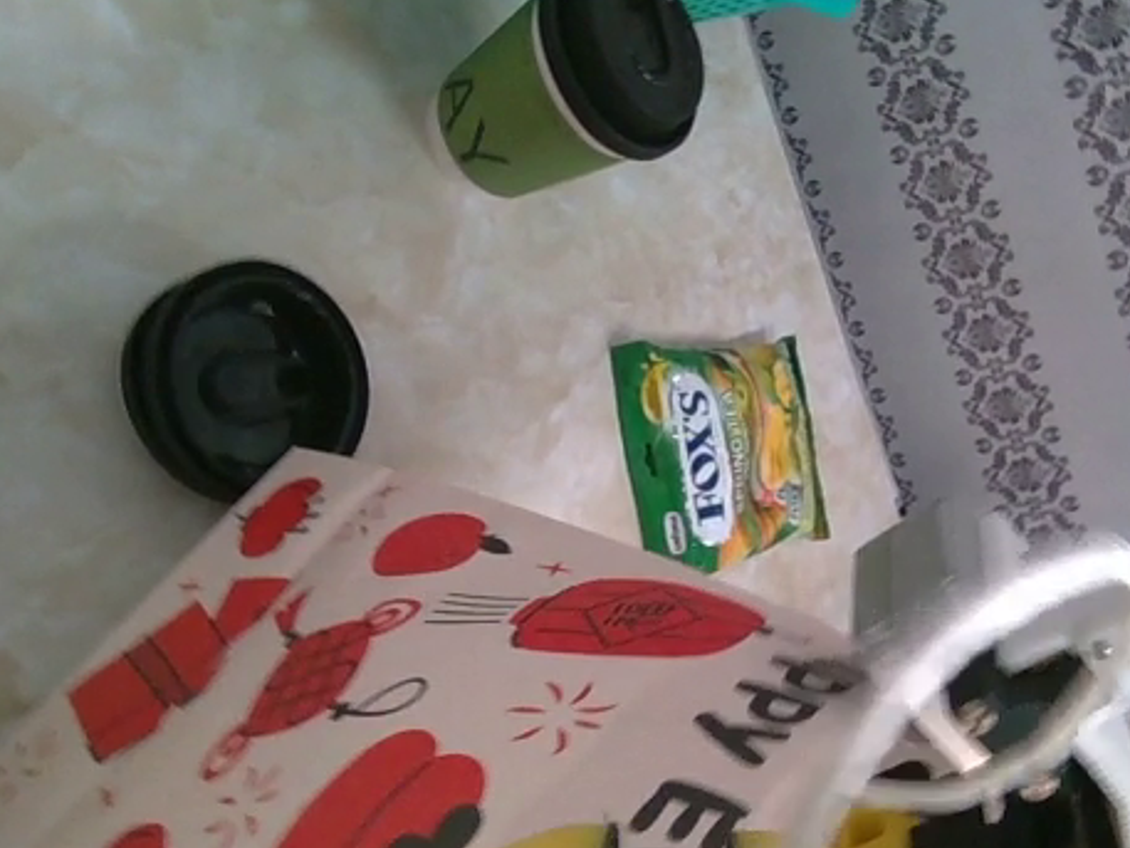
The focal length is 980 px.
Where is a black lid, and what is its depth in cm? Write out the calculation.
Location: (246, 369)
Edge pixels: (131, 421), (351, 332)
Apparent size = √((351 − 131)² + (421 − 332)²) = 237 px
Real size ≈ 9.2 cm
Depth = focal length × real size ÷ apparent size = 980 × 9.2 ÷ 237 = 38.0 cm
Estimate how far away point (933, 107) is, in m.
0.71
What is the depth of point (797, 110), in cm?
76.9
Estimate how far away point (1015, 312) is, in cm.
73.2
